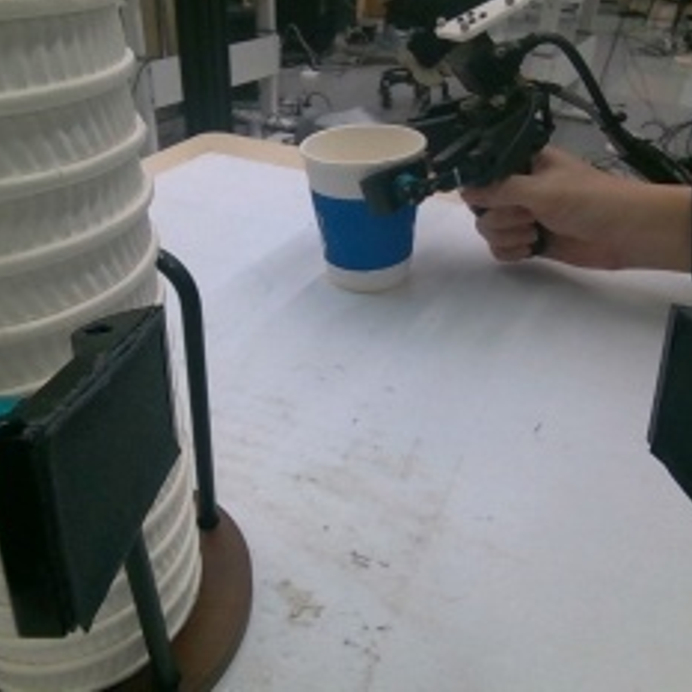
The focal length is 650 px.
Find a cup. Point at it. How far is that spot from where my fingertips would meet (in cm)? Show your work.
Where the fingertips would meet: at (411, 378), depth ≈ 11.4 cm
Cup: at (381, 259), depth ≈ 42.2 cm
Ahead = object depth - fingertip depth = 42.2 - 11.4 = 30.8 cm
Right of the fingertips ≈ 0.6 cm
Down from the fingertips ≈ -5.7 cm
Total distance = √(ahead² + right² + down²) = √(30.8² + 0.6² + (-5.7)²) = 31.3 cm
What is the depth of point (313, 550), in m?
0.262
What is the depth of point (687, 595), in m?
0.252
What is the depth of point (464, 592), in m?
0.249
